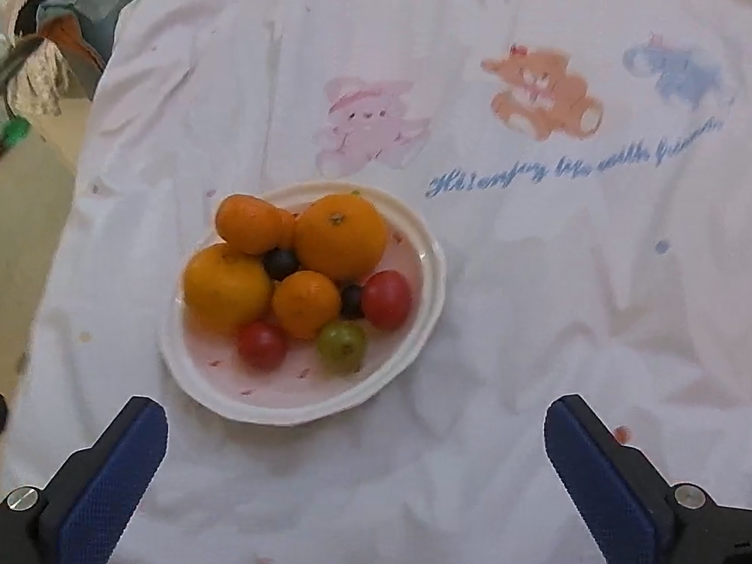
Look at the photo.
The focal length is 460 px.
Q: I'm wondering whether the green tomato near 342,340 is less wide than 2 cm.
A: nope
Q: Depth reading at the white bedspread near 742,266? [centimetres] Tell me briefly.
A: Roughly 22.9 cm from the viewpoint.
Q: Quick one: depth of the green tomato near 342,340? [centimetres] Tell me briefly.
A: 27.0 cm.
